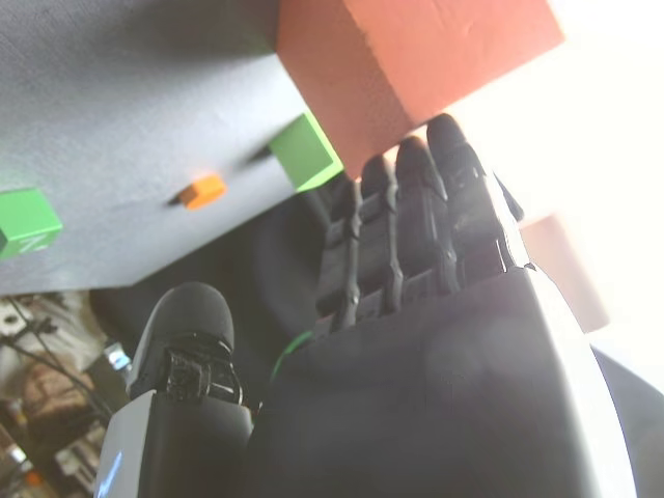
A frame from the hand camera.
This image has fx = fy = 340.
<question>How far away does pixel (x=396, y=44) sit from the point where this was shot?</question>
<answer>15.1 centimetres or so.</answer>
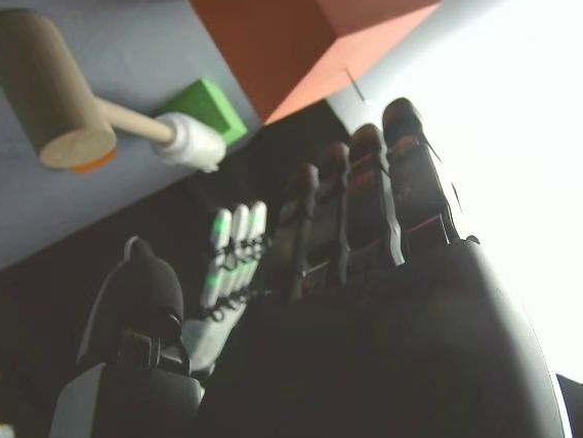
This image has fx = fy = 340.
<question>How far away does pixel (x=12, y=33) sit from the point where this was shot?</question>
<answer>18.1 centimetres or so.</answer>
